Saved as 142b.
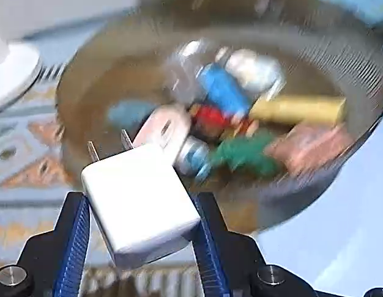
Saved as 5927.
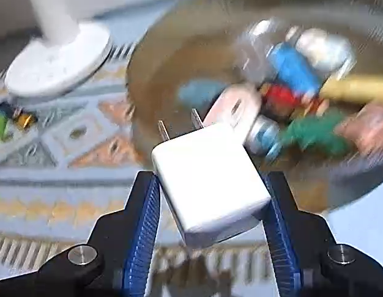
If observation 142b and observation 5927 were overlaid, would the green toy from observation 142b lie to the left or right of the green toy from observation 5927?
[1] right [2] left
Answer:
[2]
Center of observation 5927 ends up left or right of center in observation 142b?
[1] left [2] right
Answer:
[1]
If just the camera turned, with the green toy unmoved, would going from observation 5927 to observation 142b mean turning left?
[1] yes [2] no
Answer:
[2]
